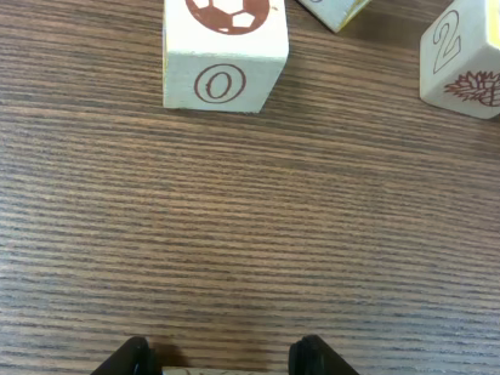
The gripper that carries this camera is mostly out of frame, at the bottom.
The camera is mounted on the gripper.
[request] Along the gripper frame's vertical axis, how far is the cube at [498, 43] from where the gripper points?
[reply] Up: 0.068 metres
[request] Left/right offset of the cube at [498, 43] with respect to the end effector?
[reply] Right: 0.078 metres
